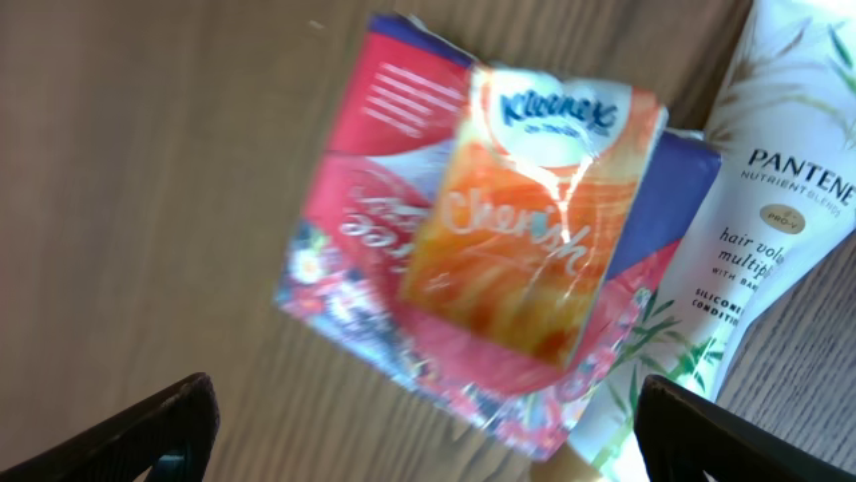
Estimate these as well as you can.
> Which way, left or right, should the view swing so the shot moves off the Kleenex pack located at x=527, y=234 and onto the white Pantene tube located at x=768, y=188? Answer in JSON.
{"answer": "right"}
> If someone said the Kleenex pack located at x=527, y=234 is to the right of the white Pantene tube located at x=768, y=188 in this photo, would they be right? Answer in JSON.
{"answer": "no"}
